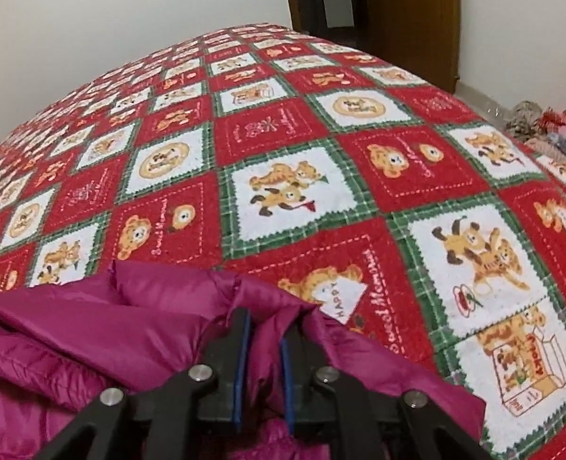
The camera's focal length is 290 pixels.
Which object, the whole bed near [366, 160] or the surface at [318, 26], has more distance to the camera? -> surface at [318, 26]
Which object, the surface at [416, 339] or the surface at [198, 3], has more distance to the camera? -> surface at [198, 3]
Which object, the surface at [206, 249] or the surface at [214, 142], has more distance to the camera? -> surface at [214, 142]
Camera distance of the surface at [287, 337]? Report lengths in cm. Just the number. -> 9.2
Estimate the camera's range to the surface at [44, 351]. Report lengths in cm. Just the number. -> 9.4
How far are the surface at [206, 249] and the whole bed near [366, 160] from each other? Report lengths in cm. Just the number. -> 12.1
